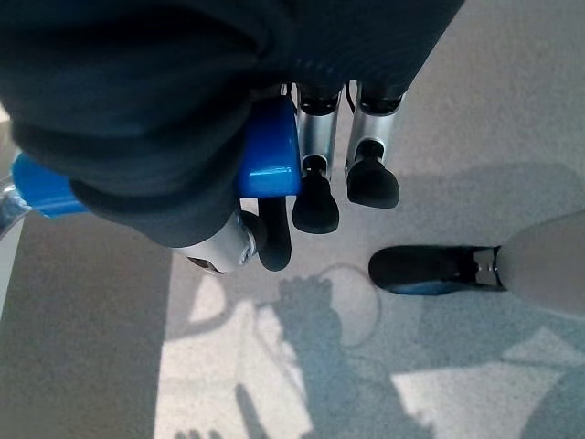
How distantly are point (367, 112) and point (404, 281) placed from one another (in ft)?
1.241

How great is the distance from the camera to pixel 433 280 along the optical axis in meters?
0.433

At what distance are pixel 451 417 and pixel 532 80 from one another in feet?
1.898

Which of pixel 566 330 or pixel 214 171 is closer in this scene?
pixel 214 171

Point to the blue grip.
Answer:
(271, 160)

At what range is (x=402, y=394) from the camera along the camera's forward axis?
0.426 m

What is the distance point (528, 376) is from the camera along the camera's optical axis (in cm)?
40.5

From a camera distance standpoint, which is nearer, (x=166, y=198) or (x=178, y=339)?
(x=166, y=198)

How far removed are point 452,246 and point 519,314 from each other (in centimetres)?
13.0

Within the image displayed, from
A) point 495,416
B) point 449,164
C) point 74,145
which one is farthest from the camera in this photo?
point 449,164

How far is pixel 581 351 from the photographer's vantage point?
0.401 metres

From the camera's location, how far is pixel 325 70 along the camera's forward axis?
0.295 feet

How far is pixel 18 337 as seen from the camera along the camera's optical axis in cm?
56.3

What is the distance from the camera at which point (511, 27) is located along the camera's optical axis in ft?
1.788

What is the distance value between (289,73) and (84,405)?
66.3cm

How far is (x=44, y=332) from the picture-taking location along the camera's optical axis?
55.8cm

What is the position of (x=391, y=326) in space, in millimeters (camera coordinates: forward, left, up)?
(453, -176, -145)

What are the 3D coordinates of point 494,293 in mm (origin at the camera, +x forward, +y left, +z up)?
(443, -327, -91)
